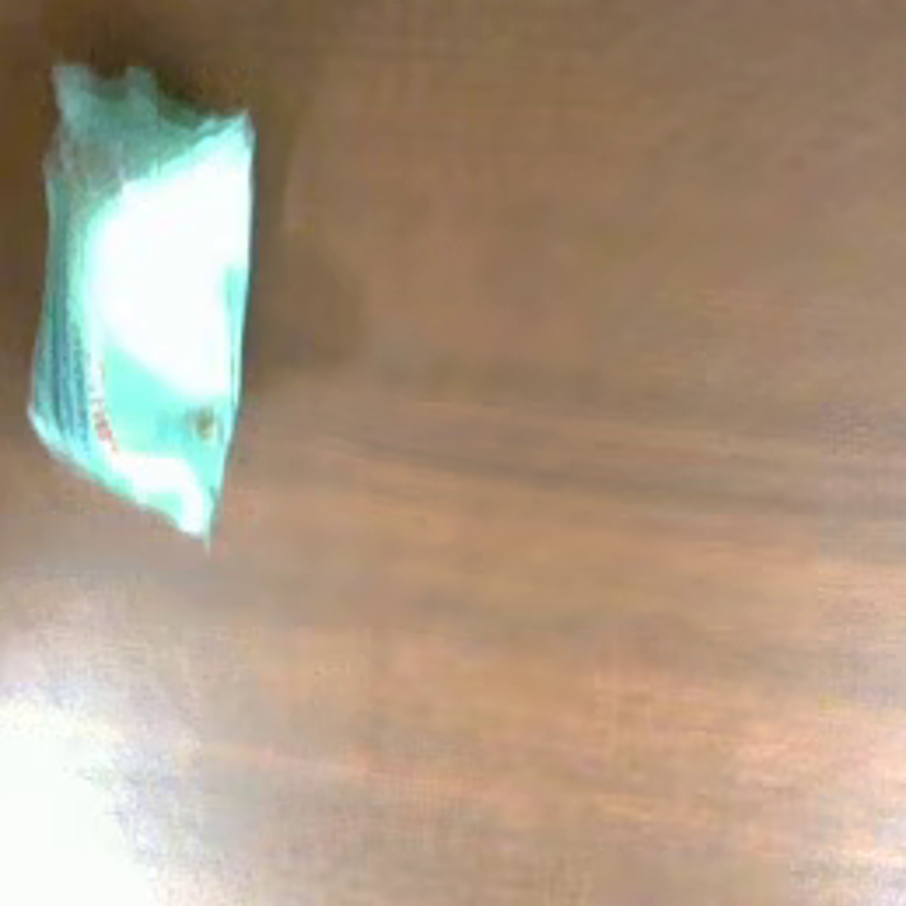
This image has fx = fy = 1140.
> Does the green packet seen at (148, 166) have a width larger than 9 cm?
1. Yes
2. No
2
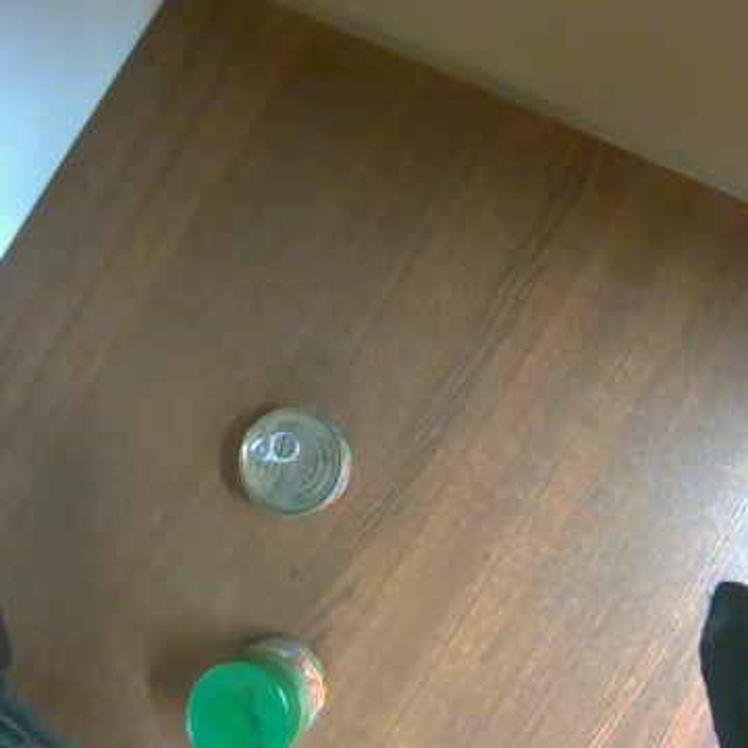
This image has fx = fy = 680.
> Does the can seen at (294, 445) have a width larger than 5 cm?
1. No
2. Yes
2
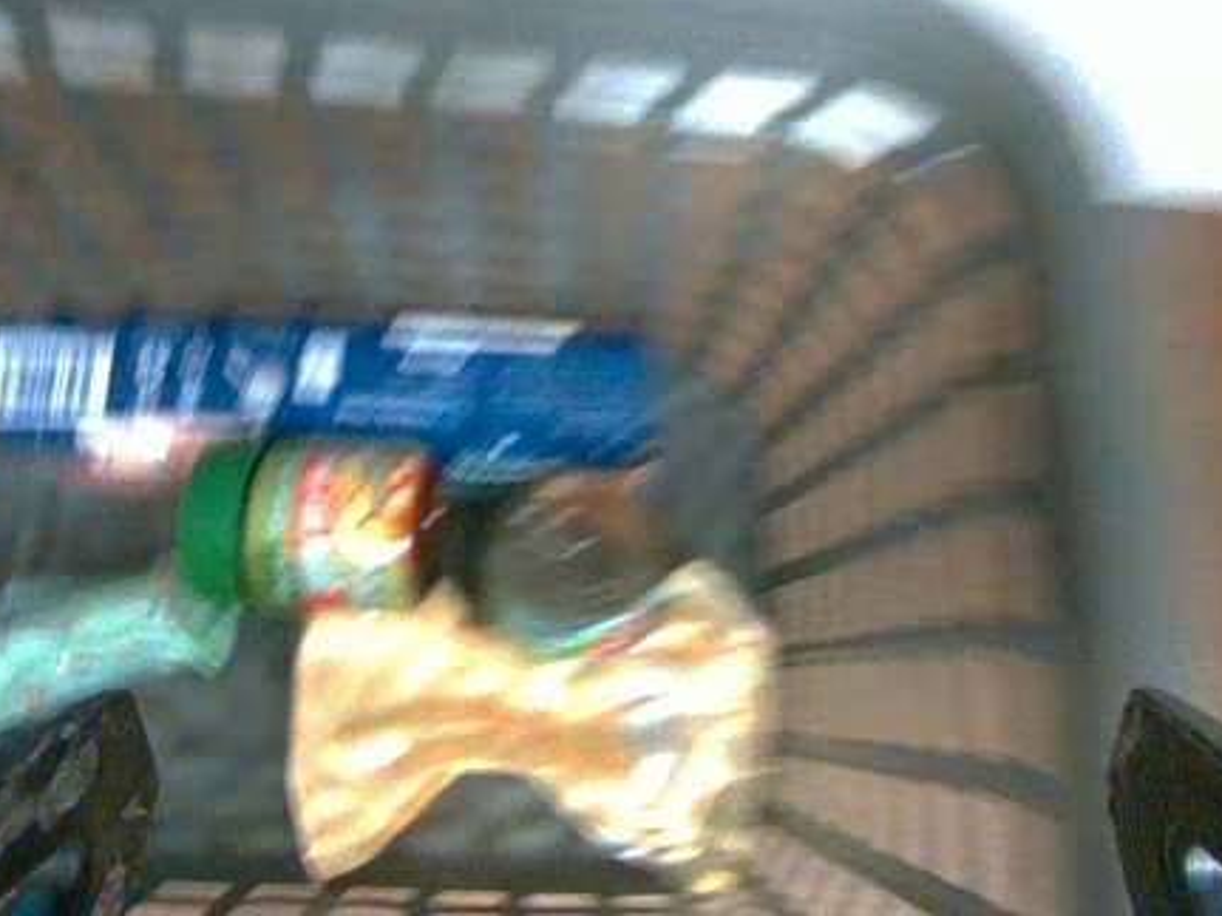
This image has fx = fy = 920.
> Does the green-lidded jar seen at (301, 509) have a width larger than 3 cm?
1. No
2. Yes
2
